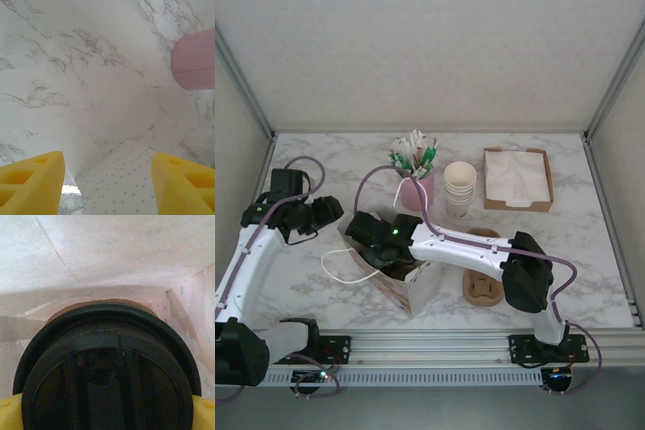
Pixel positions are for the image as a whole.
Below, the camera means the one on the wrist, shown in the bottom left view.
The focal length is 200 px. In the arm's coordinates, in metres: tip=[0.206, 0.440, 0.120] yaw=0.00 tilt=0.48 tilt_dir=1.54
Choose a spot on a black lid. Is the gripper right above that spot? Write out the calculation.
Black lid: at (106, 393)
Where the gripper would land: (106, 405)
Offset right in the image ≈ 0.000 m
Offset up in the image ≈ 0.011 m
Image right, in the arm's axes = (cos(yaw), sin(yaw)) = (cos(0.00), sin(0.00)) = (1.000, 0.000)
Image up, in the arm's axes = (-sin(yaw), cos(yaw)) = (0.000, 1.000)
Move = offset right * image right + offset up * image up = 0.000 * (1.000, 0.000) + 0.011 * (0.000, 1.000) = (0.000, 0.011) m
New position = tip + move = (0.206, 0.440) + (0.000, 0.011) = (0.206, 0.451) m
Distance to move = sqrt(0.000^2 + 0.011^2) = 0.011 m
Lined up (within 0.02 m)? 0.011 < 0.02, so yes
